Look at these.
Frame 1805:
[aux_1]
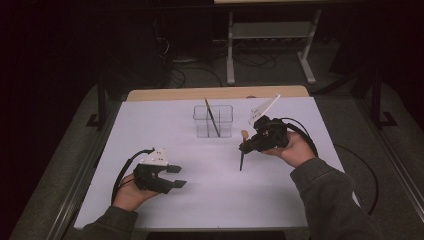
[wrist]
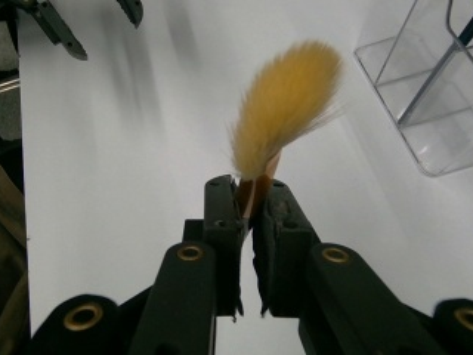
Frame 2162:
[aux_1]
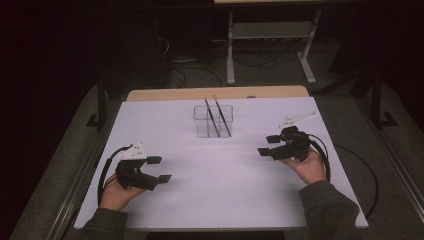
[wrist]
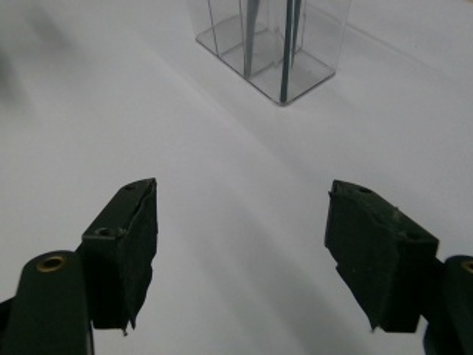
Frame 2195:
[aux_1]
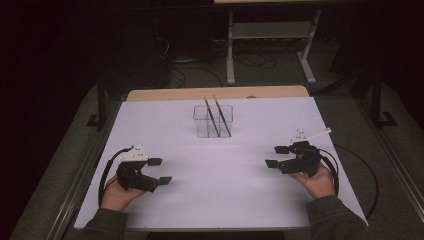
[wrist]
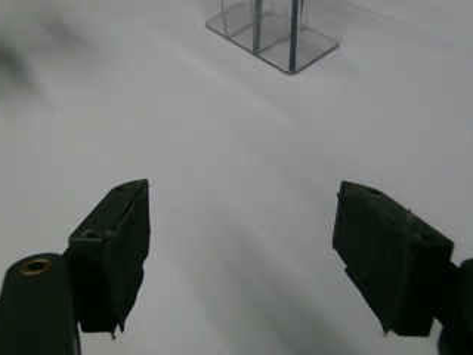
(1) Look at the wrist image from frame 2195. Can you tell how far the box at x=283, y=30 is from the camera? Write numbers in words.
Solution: Twenty-nine centimetres
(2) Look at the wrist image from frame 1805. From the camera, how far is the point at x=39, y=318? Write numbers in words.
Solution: Twenty-two centimetres
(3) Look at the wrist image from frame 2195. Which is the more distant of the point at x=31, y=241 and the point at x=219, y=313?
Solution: The point at x=31, y=241
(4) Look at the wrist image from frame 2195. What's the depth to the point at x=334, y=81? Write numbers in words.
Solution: Twenty-five centimetres
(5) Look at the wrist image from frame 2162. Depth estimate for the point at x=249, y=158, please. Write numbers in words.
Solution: Twenty-two centimetres
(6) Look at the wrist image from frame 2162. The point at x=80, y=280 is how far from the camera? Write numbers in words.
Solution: Six centimetres
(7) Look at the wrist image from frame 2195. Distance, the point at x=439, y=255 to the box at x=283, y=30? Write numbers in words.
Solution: Twenty-six centimetres
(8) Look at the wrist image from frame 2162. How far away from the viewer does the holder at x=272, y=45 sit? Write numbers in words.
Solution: Twenty-one centimetres
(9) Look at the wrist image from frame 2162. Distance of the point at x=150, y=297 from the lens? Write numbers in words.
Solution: Eighteen centimetres
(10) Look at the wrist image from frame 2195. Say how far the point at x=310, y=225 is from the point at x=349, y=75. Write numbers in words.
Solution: Thirteen centimetres
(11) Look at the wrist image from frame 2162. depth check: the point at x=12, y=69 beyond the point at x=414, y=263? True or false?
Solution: True
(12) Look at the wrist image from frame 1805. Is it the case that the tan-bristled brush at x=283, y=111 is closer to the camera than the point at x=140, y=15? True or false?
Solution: True
